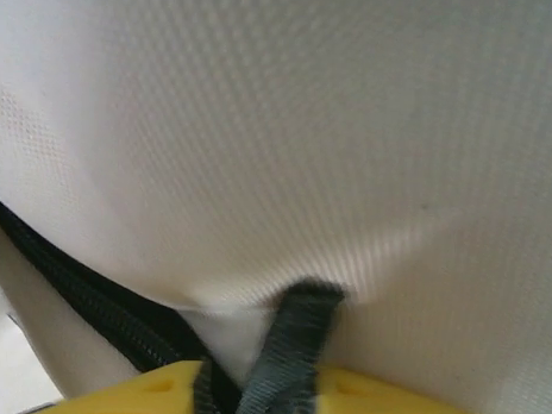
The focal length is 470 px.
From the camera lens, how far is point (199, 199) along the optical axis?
66 millimetres

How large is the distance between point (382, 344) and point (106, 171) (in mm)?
51

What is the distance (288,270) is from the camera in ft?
0.225

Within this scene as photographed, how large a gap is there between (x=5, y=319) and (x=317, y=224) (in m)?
0.606

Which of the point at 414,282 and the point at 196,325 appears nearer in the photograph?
the point at 414,282

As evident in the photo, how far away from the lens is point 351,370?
0.268 feet

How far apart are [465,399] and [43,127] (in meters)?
0.080

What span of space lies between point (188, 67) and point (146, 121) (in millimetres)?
11

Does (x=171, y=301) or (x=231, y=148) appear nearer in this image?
(x=231, y=148)

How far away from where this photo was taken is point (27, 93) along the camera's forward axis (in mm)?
69

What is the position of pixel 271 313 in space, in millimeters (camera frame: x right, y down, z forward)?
(-1, 18, 79)

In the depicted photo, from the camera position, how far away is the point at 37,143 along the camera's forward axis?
0.074 m

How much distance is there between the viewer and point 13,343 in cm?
56.0

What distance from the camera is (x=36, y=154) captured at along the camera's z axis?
0.248 feet

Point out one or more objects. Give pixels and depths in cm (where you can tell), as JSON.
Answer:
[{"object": "cream-white soft fabric backpack", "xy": [346, 108]}, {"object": "black zipper track", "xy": [91, 299], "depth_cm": 9.9}]

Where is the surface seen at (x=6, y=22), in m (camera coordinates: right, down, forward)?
(-0.037, -0.026, 0.062)

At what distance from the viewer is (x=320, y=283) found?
6.9cm
